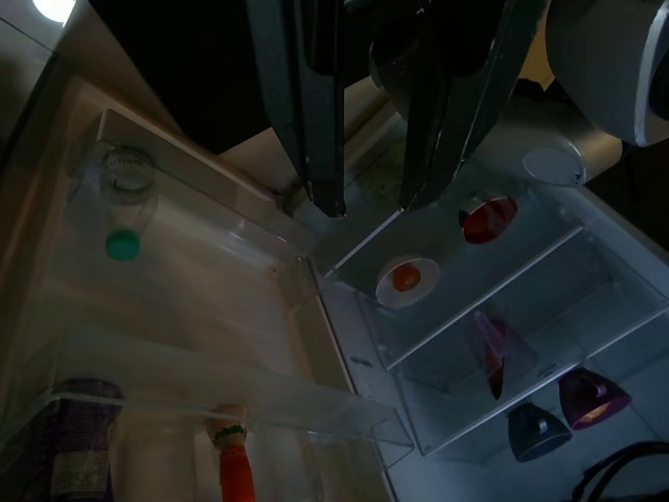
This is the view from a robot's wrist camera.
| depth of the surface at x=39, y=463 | 9.9 inches |
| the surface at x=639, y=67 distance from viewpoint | 8.8 inches |
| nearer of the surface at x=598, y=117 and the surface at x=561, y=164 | the surface at x=598, y=117 |
